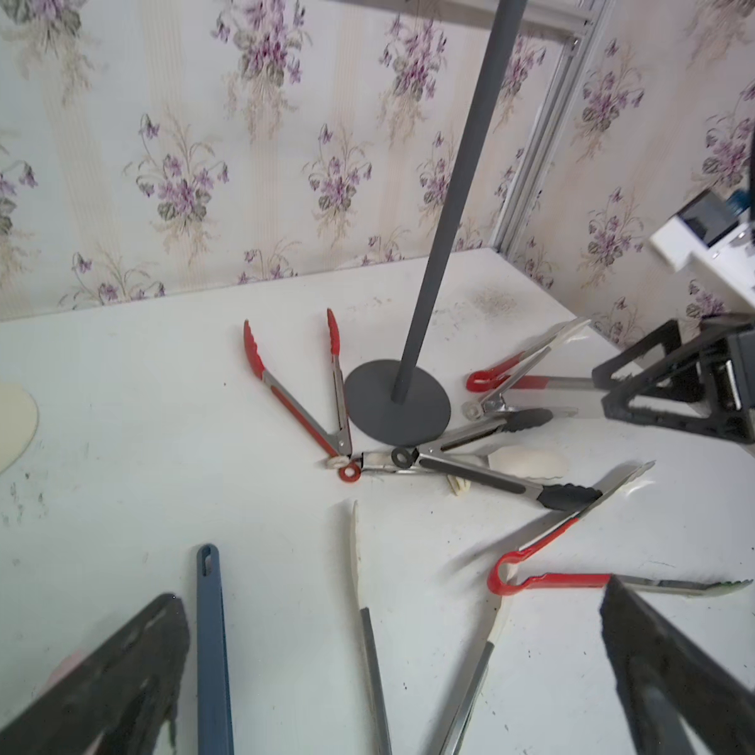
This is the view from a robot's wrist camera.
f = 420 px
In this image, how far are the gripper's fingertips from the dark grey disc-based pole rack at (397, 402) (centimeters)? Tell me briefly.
Looks like 43.4 centimetres.
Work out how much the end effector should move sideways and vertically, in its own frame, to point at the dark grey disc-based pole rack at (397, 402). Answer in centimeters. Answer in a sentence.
It's 0.2 centimetres to the right and 18.2 centimetres down in the gripper's frame.
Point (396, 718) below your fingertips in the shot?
Yes.
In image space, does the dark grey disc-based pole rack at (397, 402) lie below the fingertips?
No.
